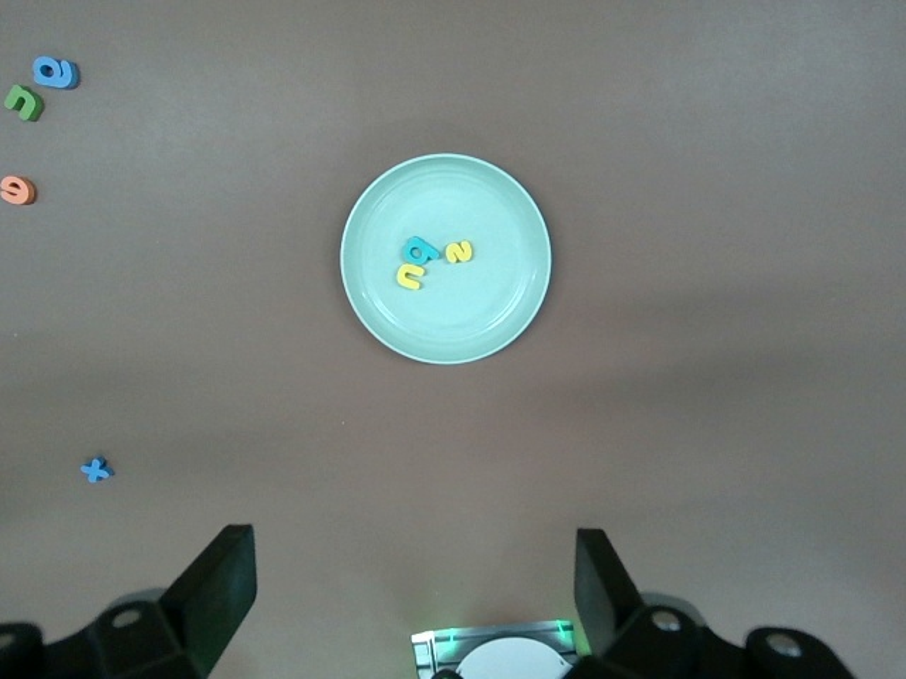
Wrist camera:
Robot self-check: advance 60 centimetres in gripper direction; still short of the blue plate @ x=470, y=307? Return a boolean.
=> false
How much left-right adjustment before the fingers are lined up with the blue plate? Reply in plain English.
=> With respect to the gripper tips, the lateral displacement of the blue plate is 2.8 centimetres to the right.
